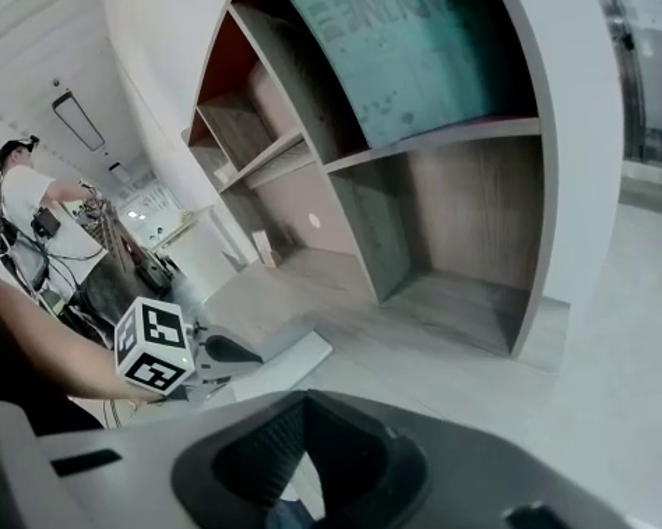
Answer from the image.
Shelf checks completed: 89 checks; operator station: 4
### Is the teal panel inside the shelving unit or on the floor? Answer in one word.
Shelving

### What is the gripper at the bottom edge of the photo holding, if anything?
It doesn't appear to be holding anything.

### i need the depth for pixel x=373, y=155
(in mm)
222mm or so.

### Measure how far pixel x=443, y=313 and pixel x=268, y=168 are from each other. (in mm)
Straight line: 592mm.

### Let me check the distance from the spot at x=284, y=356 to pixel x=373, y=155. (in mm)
That's roughly 378mm.

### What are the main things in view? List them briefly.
Wooden shelves, teal panel, marker cube, person, arm, ceiling light

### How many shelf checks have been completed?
89 checks

